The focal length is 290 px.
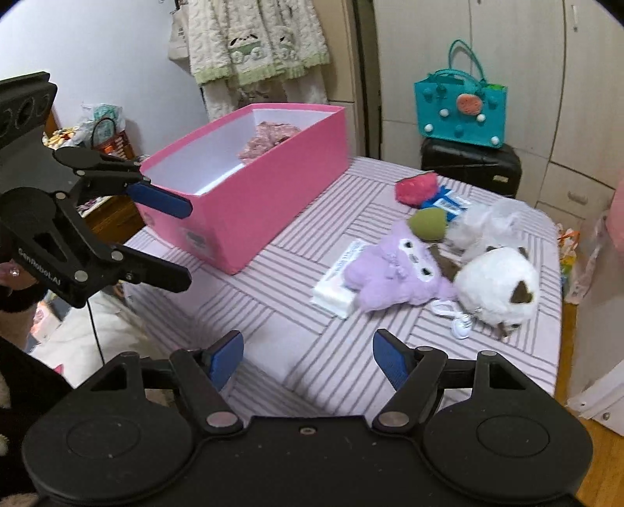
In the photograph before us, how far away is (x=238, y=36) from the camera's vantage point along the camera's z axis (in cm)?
74.7

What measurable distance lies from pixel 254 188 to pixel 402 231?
163mm

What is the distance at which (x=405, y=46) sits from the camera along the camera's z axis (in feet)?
2.529

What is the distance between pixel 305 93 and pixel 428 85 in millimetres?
623

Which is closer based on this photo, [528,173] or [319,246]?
[319,246]

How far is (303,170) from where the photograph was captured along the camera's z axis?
369mm

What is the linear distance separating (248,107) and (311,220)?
0.944 feet

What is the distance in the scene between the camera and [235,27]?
2.369 feet

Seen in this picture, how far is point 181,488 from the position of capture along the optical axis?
36 mm

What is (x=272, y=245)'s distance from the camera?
36.0 cm

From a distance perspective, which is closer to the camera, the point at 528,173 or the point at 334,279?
the point at 334,279

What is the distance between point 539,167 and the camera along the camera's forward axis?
791 mm

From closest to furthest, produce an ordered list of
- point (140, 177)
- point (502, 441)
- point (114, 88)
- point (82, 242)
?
1. point (502, 441)
2. point (82, 242)
3. point (140, 177)
4. point (114, 88)

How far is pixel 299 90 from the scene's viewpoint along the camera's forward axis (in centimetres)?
113.2

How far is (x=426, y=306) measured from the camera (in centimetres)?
27.0

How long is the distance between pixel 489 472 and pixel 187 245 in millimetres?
372

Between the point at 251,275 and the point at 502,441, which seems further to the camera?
the point at 251,275

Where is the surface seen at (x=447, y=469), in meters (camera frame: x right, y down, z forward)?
(0.026, 0.036, 0.039)

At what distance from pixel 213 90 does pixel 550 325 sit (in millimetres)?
1127

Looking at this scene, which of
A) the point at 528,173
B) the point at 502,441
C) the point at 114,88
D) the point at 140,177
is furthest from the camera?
the point at 114,88

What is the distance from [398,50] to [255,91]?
2.646 ft

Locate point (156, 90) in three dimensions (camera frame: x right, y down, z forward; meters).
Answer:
(-0.774, -0.933, 1.148)

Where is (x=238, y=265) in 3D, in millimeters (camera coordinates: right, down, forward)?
(-78, -7, 329)
